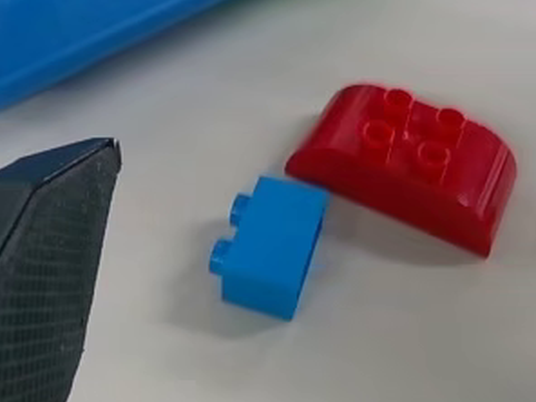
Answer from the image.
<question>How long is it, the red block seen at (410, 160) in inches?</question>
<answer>2.3 inches.</answer>
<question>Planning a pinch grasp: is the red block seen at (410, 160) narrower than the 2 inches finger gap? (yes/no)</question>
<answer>Yes.</answer>
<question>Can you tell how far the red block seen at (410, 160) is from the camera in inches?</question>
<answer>7.9 inches.</answer>
